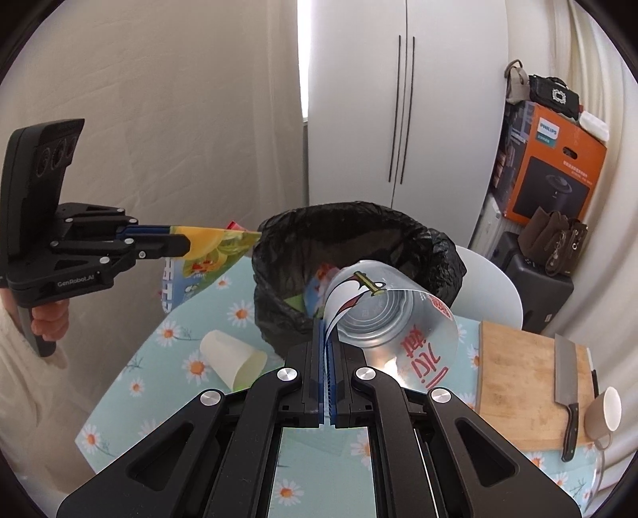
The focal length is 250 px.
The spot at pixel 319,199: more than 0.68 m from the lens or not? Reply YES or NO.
YES
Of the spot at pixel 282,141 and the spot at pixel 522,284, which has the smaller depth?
The spot at pixel 522,284
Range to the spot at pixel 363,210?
Approx. 0.382 m
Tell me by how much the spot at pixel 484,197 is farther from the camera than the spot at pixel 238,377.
Approx. 0.722 m
